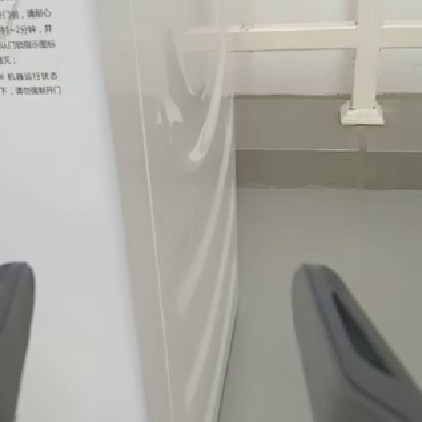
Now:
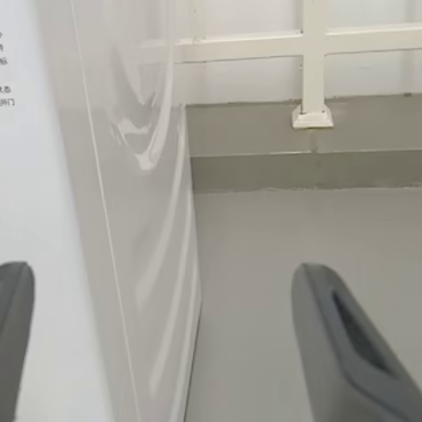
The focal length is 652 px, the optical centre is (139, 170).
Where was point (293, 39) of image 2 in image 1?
[346, 30]
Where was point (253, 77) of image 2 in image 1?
[301, 69]
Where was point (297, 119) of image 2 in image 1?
[346, 114]
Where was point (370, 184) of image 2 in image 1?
[419, 187]
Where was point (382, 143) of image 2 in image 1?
out of view
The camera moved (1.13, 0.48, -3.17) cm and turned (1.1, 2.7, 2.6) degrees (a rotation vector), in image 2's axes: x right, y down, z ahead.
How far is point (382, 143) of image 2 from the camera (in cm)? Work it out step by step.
Same point in image 1: out of view, so can't triangulate
Estimated depth ≈ 100.5 cm
